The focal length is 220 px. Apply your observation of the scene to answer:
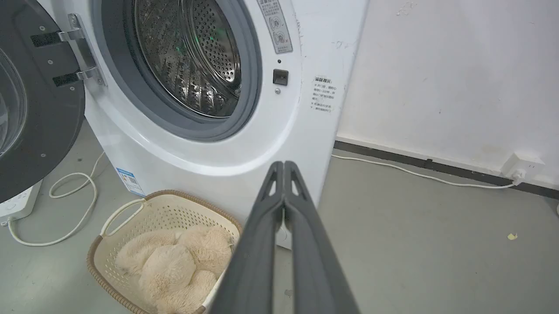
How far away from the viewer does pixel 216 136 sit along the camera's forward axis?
17.04 inches

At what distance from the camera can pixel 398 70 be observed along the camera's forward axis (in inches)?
27.74

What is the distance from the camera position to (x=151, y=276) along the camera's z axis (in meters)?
0.403

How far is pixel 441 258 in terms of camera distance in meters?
0.594

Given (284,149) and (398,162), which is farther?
(398,162)

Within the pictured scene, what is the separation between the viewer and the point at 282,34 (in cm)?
28.2

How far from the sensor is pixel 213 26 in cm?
39.1

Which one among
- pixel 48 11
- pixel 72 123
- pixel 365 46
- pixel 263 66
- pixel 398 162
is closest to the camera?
pixel 263 66

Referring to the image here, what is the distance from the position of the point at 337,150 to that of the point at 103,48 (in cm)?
85.4

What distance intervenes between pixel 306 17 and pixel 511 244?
90.6 centimetres

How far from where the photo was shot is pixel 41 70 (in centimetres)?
36.6

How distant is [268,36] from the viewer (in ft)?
0.953

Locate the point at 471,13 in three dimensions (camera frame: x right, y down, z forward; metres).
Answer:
(0.534, -0.388, 0.555)

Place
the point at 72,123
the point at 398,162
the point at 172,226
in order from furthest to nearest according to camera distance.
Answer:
1. the point at 398,162
2. the point at 172,226
3. the point at 72,123

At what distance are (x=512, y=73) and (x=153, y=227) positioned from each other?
1.133 meters

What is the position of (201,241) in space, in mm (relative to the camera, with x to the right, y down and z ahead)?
(-172, 198, 489)

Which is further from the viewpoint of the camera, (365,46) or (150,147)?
(365,46)

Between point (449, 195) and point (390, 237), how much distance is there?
1.099 ft

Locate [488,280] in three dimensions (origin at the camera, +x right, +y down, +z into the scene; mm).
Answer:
(573, 341, 545)

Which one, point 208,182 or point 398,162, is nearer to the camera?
point 208,182

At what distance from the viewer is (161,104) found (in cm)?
49.7

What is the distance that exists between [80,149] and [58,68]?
0.720 meters

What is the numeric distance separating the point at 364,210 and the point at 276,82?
0.576 m
